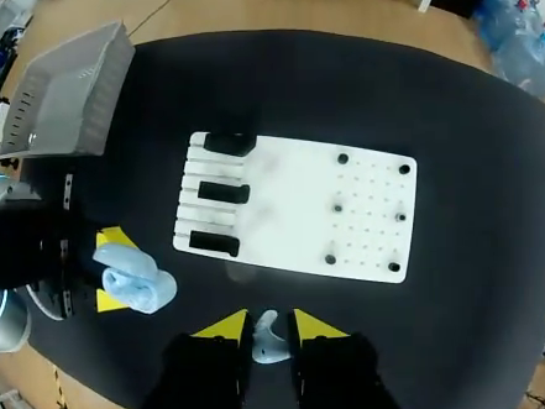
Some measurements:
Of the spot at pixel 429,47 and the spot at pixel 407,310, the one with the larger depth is the spot at pixel 429,47.
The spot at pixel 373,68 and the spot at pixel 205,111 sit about 24.7 cm from each other.
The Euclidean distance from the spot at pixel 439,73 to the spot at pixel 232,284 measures 43.3 cm.
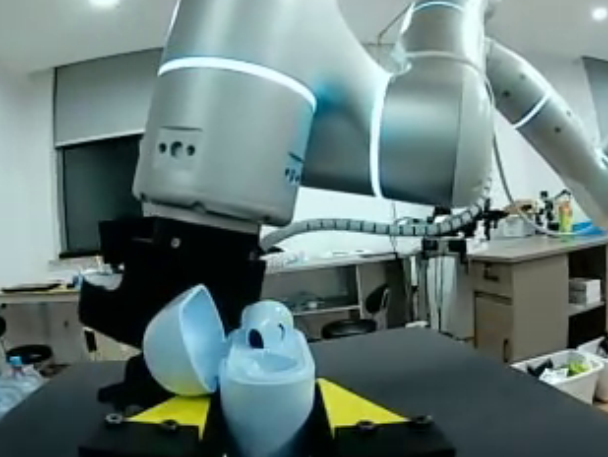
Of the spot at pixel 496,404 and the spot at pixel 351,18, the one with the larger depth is the spot at pixel 351,18.
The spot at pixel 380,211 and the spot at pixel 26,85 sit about 308.3 cm from each other.
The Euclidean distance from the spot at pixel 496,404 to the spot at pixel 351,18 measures 297.3 cm.
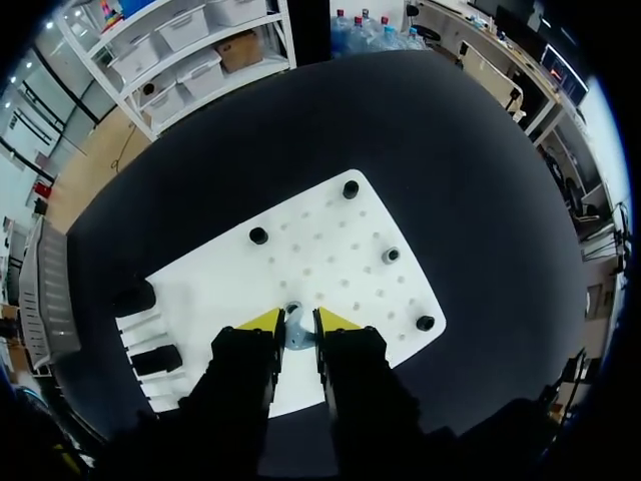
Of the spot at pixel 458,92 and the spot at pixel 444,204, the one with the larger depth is the spot at pixel 458,92.
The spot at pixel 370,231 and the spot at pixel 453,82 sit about 32.9 cm from each other.
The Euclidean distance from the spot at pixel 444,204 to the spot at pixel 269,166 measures 16.7 cm.
